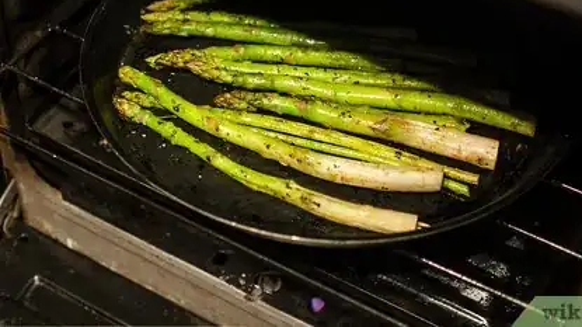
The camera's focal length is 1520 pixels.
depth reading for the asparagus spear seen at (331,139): 78.7 cm
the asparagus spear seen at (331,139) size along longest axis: 18.8 cm
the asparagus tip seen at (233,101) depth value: 80.6 cm
